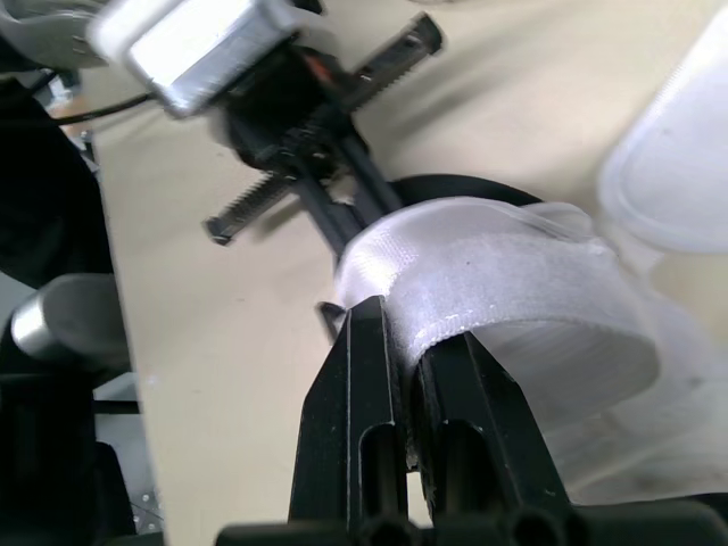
the surface at (121,234) z-depth: 9.6 inches.
line length the surface at (232,383) to the surface at (451,272): 5.7 inches.
closest between the surface at (278,184) and the surface at (253,38): The surface at (253,38).
the surface at (695,154) camera distance: 7.2 inches.
camera-to-surface at (232,383) distance: 7.6 inches.
